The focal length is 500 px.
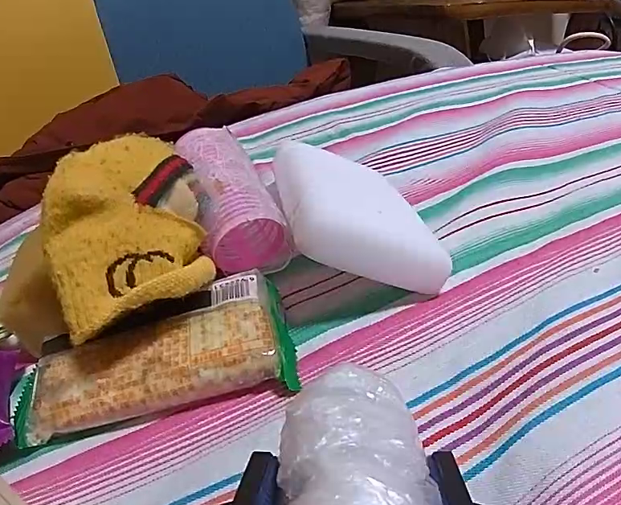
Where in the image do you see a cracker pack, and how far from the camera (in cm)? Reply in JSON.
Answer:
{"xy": [161, 368], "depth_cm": 15.5}

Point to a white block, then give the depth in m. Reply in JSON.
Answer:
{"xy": [361, 223], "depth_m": 0.173}

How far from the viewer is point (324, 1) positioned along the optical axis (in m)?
1.108

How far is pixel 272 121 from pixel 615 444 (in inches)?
13.96

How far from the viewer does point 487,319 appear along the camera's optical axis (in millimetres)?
167

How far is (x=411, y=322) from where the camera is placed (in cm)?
17.3

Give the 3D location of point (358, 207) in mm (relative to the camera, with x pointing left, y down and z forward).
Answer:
(-18, -17, 182)

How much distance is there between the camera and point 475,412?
13.5cm

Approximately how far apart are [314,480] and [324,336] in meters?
0.088

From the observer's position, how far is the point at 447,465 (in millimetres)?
98

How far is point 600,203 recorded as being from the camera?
218 mm

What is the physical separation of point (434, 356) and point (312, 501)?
0.084 meters

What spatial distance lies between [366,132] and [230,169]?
16.6 cm

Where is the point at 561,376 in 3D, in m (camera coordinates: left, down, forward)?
(-0.078, 0.037, 0.136)

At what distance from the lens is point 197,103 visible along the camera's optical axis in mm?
552

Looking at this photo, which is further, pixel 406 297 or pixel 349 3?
pixel 349 3

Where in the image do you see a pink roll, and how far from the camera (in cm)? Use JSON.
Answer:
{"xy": [234, 207], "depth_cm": 18.8}

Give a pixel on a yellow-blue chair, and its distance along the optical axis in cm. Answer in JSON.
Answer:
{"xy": [96, 7], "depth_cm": 80.4}

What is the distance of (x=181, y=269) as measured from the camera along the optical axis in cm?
16.4

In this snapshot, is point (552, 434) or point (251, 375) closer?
point (552, 434)

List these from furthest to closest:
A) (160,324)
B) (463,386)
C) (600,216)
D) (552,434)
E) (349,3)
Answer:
(349,3)
(600,216)
(160,324)
(463,386)
(552,434)
